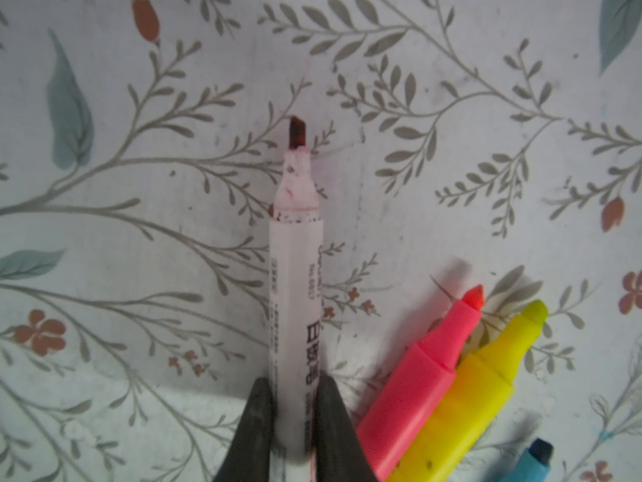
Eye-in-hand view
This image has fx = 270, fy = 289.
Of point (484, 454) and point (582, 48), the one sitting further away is point (484, 454).
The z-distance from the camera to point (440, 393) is 0.090 meters.
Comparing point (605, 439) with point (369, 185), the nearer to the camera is point (369, 185).
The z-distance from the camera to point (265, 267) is 0.087 meters.
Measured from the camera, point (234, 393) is 0.096 meters away.
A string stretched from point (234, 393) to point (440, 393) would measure 0.069 meters.
